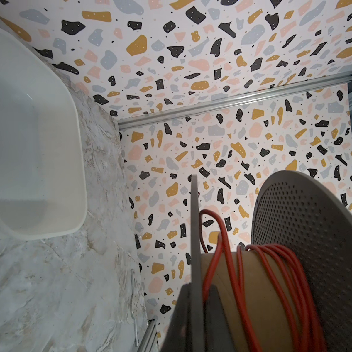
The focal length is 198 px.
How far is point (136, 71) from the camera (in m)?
0.537
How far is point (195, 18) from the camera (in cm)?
41.8
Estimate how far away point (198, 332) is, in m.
0.066
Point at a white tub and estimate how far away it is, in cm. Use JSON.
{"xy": [24, 136], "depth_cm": 31.8}
